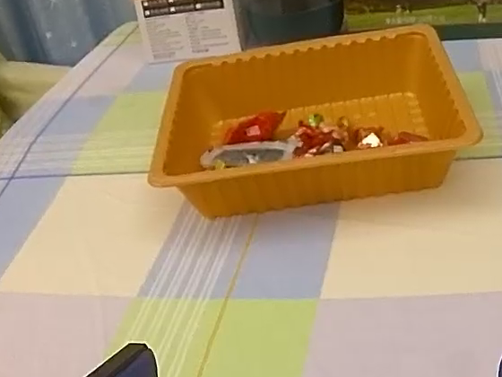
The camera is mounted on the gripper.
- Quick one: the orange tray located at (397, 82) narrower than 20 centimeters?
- No.
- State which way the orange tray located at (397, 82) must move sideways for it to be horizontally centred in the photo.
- Left.
